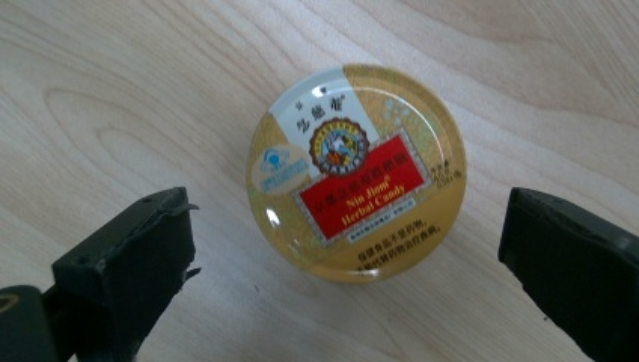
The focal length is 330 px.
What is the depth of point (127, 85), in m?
0.116
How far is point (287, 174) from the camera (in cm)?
10.1
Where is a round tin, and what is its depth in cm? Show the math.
Location: (356, 169)
Edges: (247, 173), (464, 173)
Apparent size = 464 - 247 = 217 px
Actual size ~ 6.8 cm
Depth = focal length * actual size / apparent size = 330 * 6.8 / 217 = 10.3 cm
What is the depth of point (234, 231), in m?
0.127
